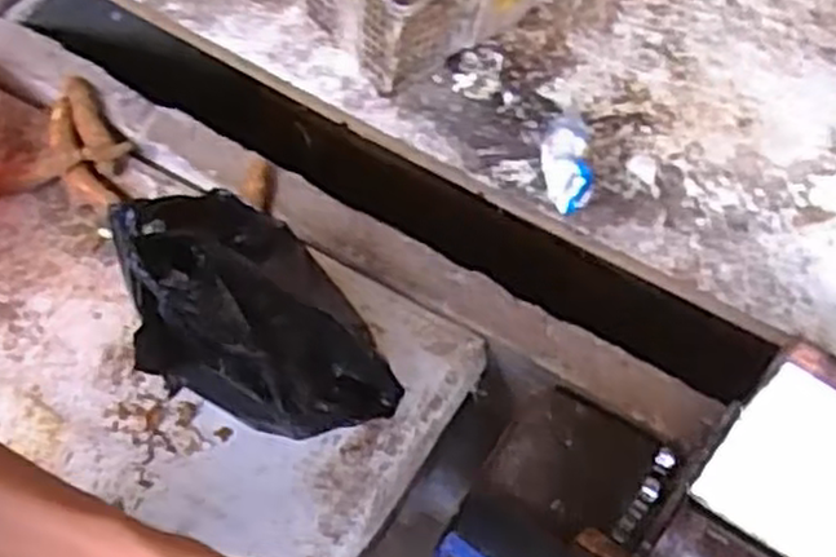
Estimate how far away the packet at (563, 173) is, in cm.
113.7
